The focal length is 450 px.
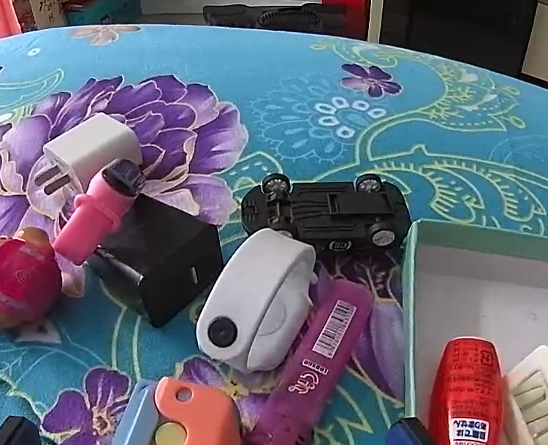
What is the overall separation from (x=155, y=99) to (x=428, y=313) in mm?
228

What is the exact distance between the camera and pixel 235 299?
0.14m

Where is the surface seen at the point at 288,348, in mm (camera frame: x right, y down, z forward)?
(6, 48, 168)

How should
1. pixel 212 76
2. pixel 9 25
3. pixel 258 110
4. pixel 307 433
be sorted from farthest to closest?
1. pixel 9 25
2. pixel 212 76
3. pixel 258 110
4. pixel 307 433

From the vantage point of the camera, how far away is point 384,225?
187 mm

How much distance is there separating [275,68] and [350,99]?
0.220 feet

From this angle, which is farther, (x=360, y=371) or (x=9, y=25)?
(x=9, y=25)

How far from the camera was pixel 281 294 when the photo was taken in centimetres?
17.8

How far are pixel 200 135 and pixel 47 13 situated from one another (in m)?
1.28

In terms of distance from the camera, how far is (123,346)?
0.550 feet

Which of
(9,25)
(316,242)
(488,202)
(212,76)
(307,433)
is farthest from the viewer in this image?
(9,25)

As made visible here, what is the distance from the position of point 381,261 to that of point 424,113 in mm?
132

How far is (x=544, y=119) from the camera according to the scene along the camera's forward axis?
0.972 feet

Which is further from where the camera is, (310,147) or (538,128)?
(538,128)

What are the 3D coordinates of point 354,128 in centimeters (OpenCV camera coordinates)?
(5.0, -5.8, 27.1)

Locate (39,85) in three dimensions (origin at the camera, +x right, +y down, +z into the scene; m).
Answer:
(-0.193, -0.124, 0.332)

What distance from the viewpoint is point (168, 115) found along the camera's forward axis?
0.29 meters

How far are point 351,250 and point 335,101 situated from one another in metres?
0.13

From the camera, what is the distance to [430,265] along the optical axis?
19.4 centimetres

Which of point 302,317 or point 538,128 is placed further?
point 538,128

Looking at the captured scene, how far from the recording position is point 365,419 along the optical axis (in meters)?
0.15

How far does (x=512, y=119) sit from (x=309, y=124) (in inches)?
6.12

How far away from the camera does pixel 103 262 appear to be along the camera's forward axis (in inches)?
6.85
